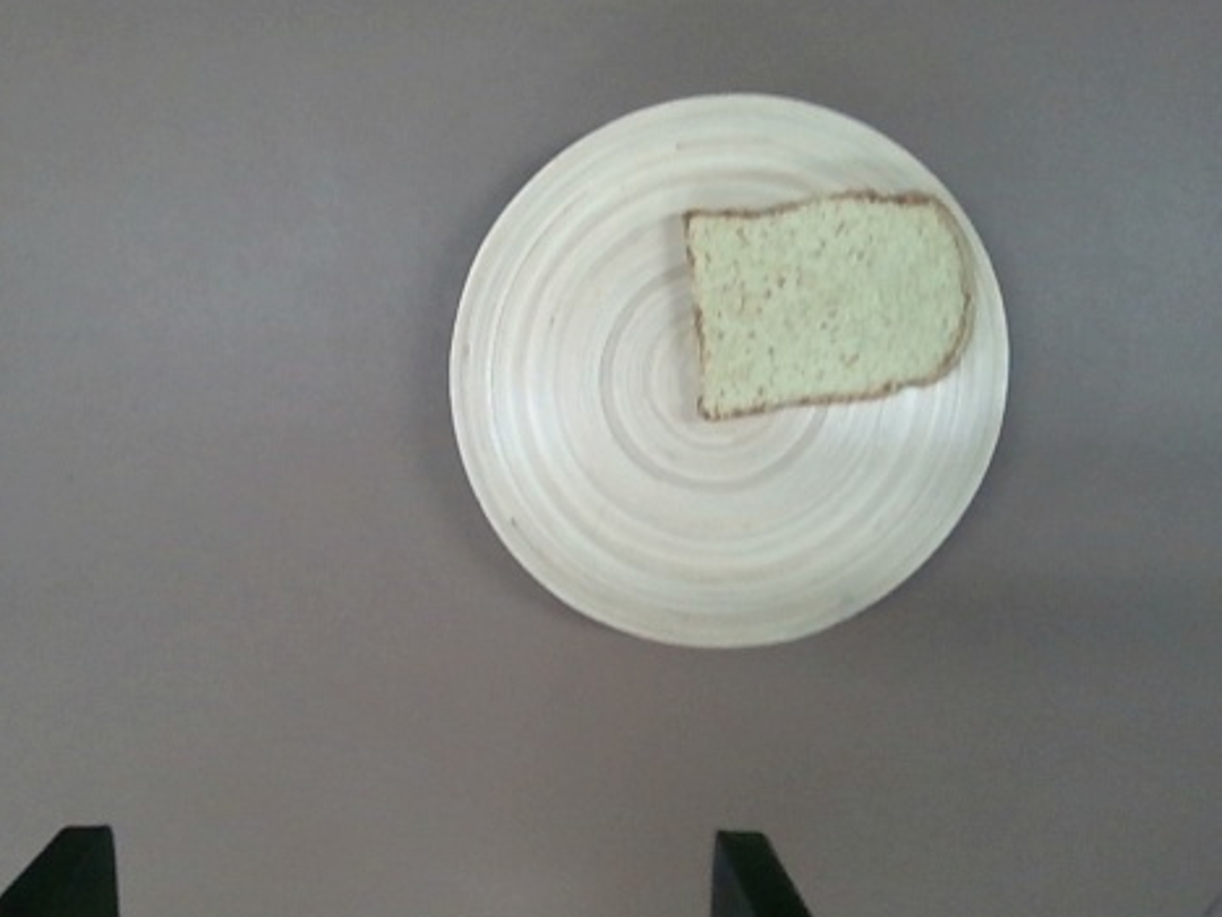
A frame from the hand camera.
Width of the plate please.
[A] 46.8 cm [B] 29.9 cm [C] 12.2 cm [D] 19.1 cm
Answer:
B
